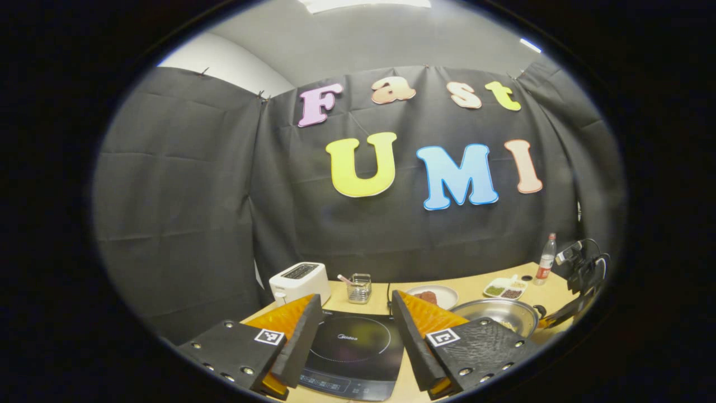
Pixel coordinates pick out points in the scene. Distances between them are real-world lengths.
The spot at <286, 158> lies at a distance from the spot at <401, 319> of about 1061 millimeters.
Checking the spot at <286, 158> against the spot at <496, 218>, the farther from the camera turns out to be the spot at <286, 158>.
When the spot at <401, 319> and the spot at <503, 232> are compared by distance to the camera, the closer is the spot at <401, 319>.
